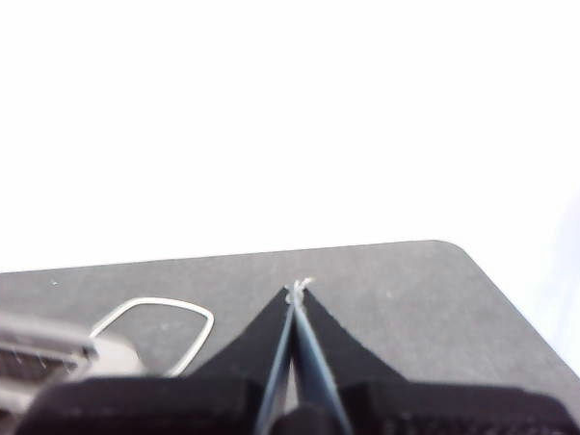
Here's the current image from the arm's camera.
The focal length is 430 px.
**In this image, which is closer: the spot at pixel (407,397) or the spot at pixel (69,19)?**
The spot at pixel (407,397).

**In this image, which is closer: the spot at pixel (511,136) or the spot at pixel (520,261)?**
The spot at pixel (511,136).

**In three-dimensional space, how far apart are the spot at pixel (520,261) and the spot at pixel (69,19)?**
93.3 centimeters.

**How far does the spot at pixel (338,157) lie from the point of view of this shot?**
78.1 centimeters.

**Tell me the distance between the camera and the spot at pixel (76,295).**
71.5 centimeters.

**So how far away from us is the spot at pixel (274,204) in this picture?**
81.9 centimeters.

